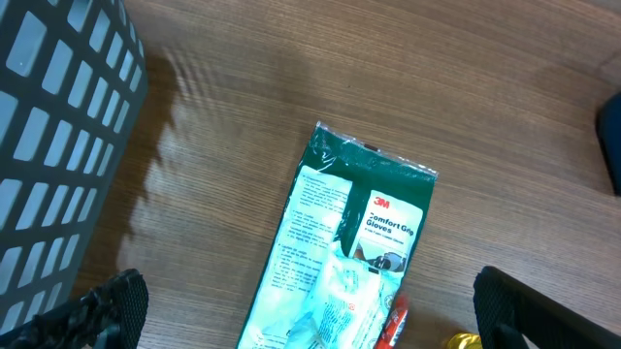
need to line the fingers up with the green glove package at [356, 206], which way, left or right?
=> right
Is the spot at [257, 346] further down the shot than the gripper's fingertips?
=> yes
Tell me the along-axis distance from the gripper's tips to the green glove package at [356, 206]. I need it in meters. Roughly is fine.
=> 0.19 m
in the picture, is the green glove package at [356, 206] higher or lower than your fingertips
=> higher
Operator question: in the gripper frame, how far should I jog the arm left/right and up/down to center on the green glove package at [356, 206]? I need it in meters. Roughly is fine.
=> right: 0.04 m, down: 0.09 m
